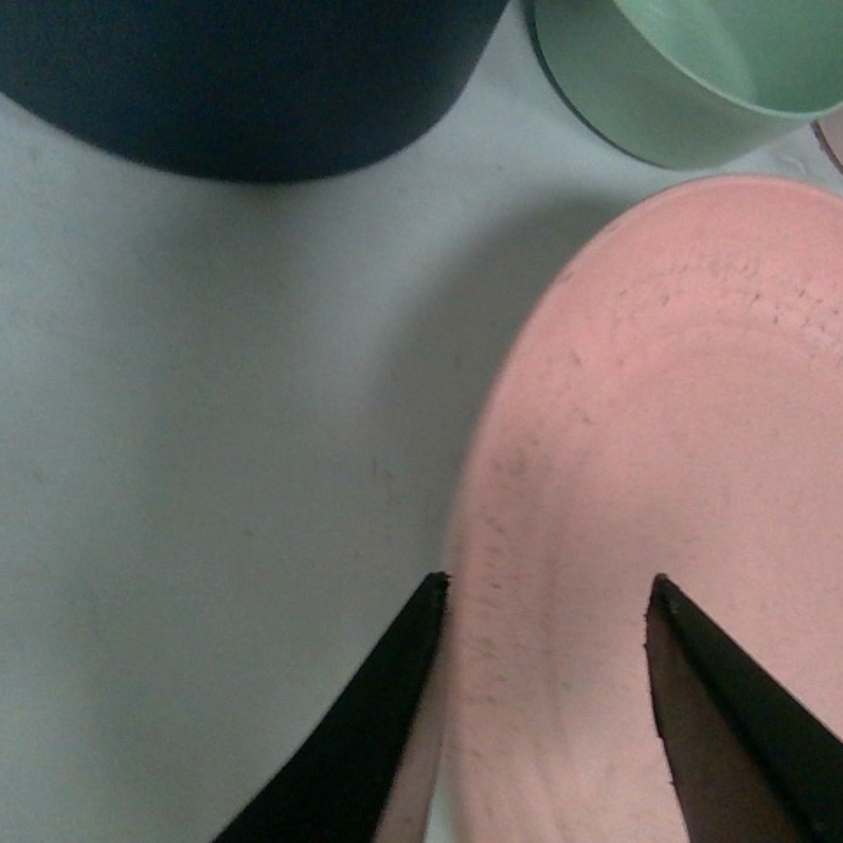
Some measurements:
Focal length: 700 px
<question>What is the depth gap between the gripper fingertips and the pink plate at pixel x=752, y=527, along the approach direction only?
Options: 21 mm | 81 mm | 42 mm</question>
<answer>81 mm</answer>
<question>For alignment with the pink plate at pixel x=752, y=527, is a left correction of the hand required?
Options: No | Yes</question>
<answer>No</answer>
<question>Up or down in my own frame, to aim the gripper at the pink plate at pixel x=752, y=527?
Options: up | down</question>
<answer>down</answer>
